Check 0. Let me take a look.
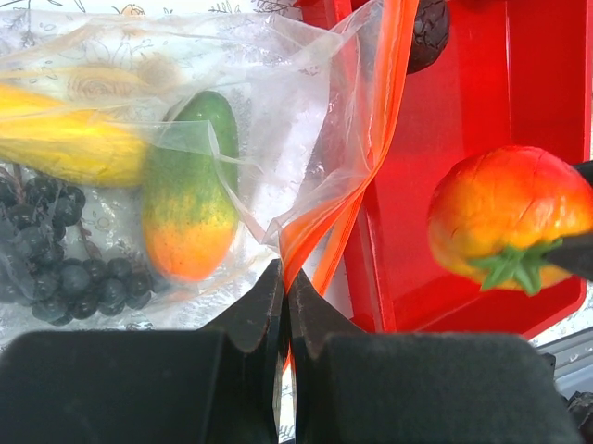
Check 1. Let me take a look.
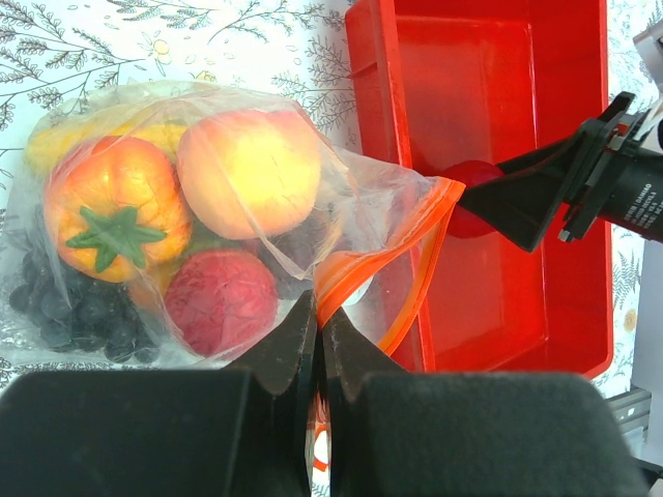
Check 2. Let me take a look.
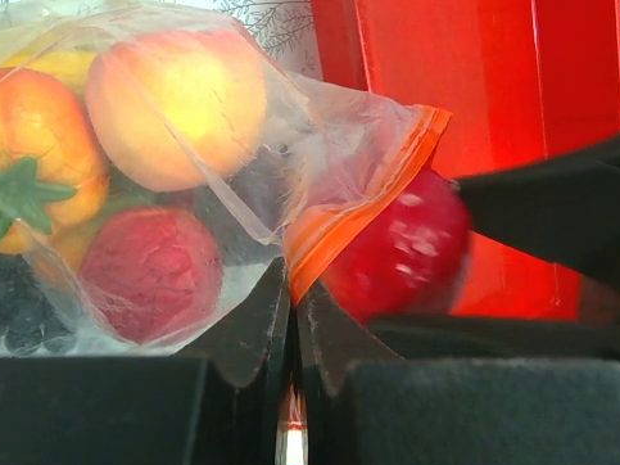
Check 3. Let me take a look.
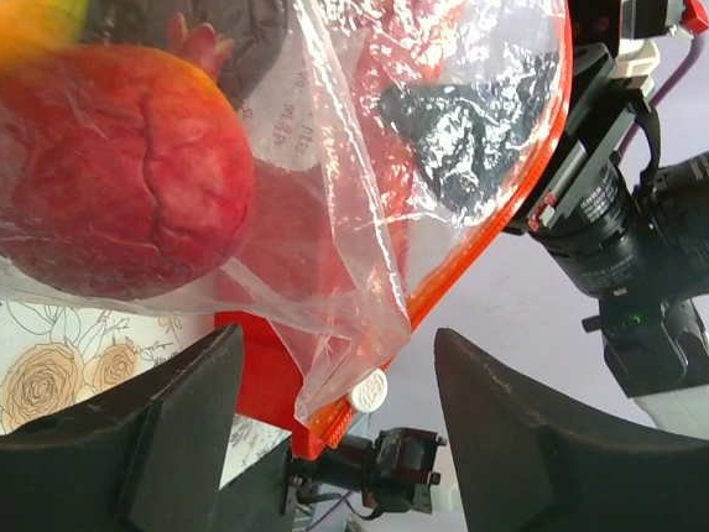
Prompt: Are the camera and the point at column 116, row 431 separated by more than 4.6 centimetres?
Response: Yes

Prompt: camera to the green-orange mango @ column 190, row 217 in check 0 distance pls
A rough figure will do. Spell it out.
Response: Twenty-two centimetres

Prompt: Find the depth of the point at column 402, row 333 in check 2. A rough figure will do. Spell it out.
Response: Seventeen centimetres

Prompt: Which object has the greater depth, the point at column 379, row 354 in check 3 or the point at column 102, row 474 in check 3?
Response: The point at column 379, row 354 in check 3

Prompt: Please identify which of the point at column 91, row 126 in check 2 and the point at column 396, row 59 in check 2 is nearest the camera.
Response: The point at column 91, row 126 in check 2

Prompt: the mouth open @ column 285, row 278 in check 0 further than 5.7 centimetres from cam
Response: Yes

